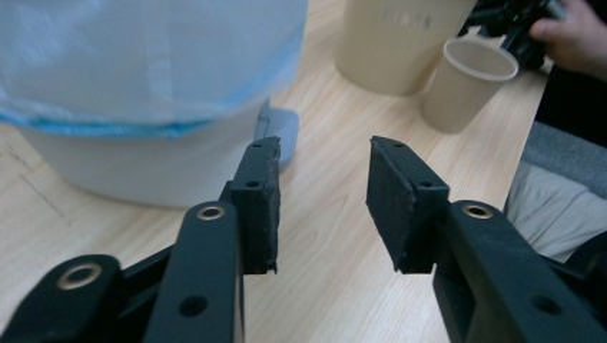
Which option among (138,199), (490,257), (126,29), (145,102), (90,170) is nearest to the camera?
(490,257)

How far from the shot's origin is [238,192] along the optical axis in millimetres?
82

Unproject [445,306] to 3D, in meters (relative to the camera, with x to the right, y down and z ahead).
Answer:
(0.034, 0.032, 0.074)

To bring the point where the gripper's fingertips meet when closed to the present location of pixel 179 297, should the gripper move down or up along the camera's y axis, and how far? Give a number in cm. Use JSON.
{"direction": "down", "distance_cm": 2.0}

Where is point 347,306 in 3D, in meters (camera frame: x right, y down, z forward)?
(0.031, 0.098, 0.225)

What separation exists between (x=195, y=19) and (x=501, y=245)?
138 millimetres

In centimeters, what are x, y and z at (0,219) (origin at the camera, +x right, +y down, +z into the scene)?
(-23.0, 3.6, 23.4)

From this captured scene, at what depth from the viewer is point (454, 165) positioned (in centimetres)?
32.9

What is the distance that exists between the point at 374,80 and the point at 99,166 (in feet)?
0.995

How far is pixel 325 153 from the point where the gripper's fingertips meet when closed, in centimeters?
20.7

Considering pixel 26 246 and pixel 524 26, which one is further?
pixel 524 26

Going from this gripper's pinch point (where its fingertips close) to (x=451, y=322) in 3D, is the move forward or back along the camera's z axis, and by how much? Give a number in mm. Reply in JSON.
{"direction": "back", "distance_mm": 41}

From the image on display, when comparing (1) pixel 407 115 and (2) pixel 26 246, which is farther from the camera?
(1) pixel 407 115

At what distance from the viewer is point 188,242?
0.220 feet

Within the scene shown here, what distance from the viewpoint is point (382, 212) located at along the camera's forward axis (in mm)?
104

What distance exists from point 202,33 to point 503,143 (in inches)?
14.06

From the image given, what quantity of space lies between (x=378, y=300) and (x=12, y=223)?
282 mm

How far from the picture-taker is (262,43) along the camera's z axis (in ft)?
0.550

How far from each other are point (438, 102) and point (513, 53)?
0.495ft

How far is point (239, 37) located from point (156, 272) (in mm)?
119

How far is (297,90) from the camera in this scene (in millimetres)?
377

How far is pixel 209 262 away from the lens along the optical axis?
61 mm

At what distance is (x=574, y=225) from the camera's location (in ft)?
1.288

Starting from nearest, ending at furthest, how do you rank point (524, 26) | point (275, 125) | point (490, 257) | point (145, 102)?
1. point (490, 257)
2. point (145, 102)
3. point (275, 125)
4. point (524, 26)

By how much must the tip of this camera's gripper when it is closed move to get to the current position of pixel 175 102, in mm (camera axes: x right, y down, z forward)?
(-74, -37, 43)

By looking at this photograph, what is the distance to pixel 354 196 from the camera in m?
0.288

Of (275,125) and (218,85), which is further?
(275,125)
